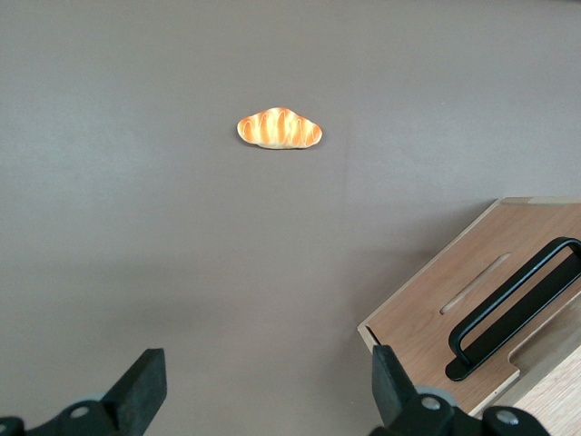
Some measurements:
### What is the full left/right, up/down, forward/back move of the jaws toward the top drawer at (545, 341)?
24 cm right, 8 cm down, 14 cm forward.

